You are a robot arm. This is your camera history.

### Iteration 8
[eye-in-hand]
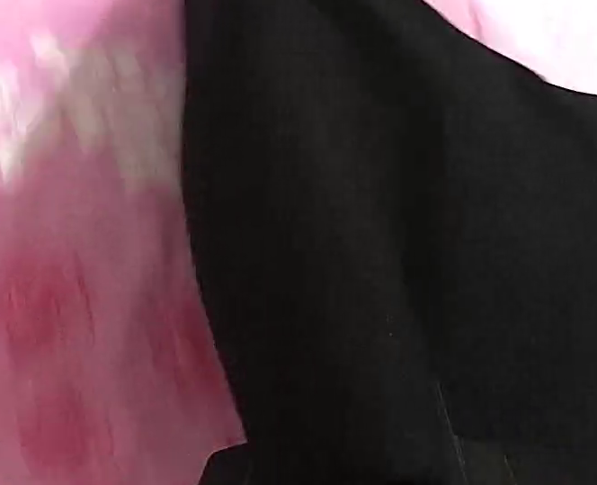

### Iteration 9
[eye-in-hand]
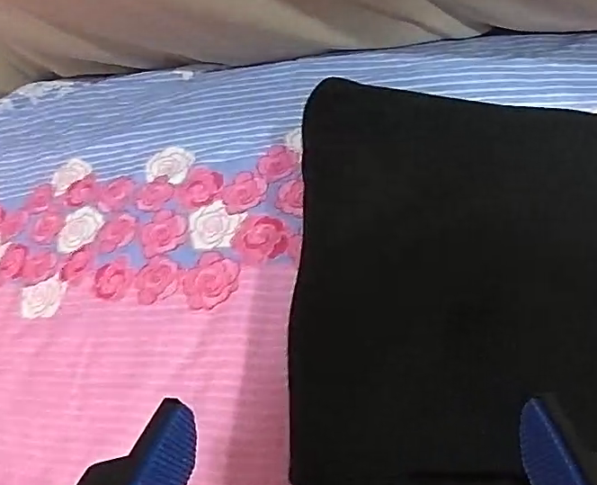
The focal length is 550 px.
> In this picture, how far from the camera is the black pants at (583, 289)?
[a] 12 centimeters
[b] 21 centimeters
b
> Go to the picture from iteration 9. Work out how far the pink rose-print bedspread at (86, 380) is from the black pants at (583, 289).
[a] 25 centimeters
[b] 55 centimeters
a
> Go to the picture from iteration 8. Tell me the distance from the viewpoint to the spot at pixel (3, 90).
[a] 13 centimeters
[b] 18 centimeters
b
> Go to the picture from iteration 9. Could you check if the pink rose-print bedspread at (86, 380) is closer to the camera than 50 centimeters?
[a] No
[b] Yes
b
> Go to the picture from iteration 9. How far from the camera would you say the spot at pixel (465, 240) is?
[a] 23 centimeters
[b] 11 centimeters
a
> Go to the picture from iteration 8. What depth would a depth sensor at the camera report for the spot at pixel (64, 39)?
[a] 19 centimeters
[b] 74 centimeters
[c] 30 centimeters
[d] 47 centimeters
a
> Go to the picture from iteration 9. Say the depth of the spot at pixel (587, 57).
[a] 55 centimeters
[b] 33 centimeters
b
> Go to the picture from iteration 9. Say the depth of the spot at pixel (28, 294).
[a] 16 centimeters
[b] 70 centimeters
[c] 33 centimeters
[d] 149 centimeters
c
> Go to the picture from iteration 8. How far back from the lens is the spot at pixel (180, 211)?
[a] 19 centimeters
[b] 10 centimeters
a
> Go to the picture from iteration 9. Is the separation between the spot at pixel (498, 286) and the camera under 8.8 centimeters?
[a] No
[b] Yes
a
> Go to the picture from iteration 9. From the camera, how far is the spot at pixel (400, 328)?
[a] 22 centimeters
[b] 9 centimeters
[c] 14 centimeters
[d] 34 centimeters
a
